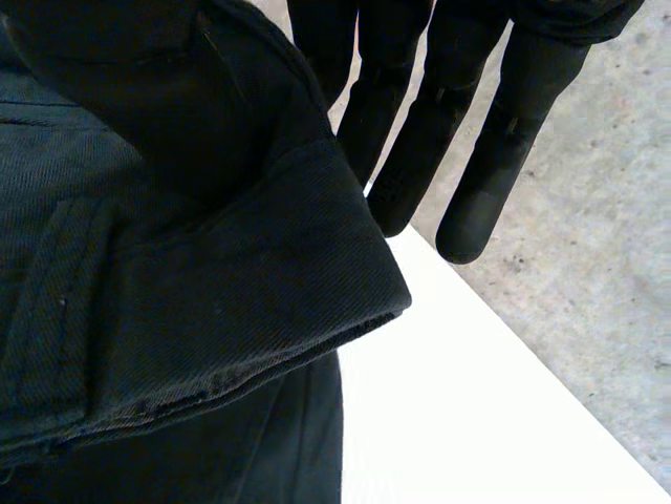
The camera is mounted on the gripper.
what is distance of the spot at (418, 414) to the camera Approximately 37.2 cm
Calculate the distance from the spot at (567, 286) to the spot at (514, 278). Approximately 6.6 cm
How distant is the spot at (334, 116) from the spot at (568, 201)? Approximately 36.9 cm
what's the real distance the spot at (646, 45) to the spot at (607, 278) Approximately 27.6 cm
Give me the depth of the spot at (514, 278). Approximately 57.1 cm
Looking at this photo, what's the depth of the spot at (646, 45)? Approximately 47.2 cm
